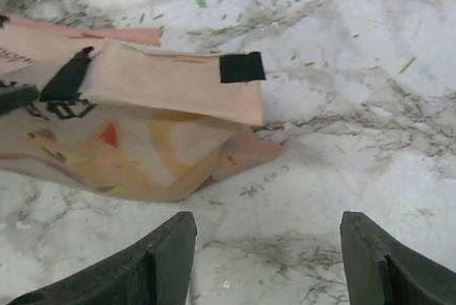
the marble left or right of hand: Right.
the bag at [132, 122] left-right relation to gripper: Left.
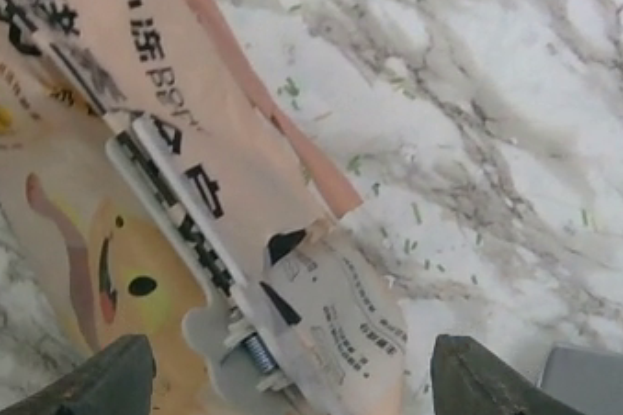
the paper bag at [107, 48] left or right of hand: Left.
